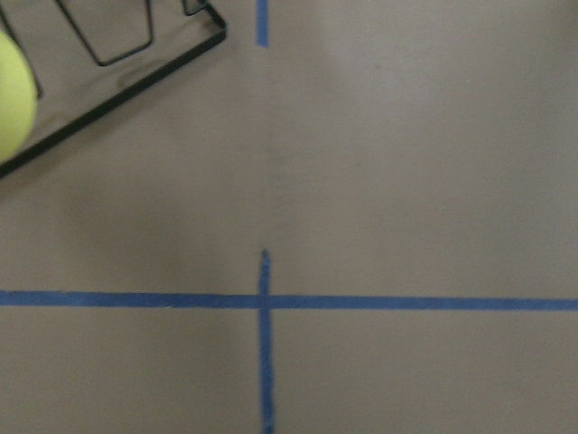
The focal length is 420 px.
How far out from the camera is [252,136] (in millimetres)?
328

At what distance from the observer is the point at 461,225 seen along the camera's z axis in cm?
35.8

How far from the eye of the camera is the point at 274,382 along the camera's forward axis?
0.295 meters

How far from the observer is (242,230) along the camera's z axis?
0.311 meters

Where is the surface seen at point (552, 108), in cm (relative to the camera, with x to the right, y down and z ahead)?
(25.8, -10.9, 41.2)

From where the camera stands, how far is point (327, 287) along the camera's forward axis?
0.318 meters

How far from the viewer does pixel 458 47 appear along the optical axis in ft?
1.310

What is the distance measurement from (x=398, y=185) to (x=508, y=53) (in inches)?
7.64

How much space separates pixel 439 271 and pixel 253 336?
160 millimetres

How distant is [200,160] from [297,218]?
8.5 cm

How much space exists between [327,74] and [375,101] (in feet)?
0.155

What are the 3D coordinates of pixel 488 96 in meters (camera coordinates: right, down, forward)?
(0.187, -0.116, 0.395)

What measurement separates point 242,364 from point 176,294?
67mm

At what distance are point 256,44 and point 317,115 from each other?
0.076 meters

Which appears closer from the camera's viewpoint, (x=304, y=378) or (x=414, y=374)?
(x=304, y=378)

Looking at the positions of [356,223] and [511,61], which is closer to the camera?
[356,223]

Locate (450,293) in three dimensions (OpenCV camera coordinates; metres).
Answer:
(0.131, 0.060, 0.342)

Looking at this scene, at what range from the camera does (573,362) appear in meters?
0.356

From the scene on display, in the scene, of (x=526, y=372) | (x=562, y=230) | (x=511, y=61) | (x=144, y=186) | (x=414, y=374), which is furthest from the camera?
(x=511, y=61)

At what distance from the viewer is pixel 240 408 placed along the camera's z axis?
28.6 cm

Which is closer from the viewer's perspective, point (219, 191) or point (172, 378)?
point (172, 378)

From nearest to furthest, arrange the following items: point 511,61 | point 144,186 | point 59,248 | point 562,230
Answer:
point 59,248, point 144,186, point 562,230, point 511,61

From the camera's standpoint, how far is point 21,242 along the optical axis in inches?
10.76
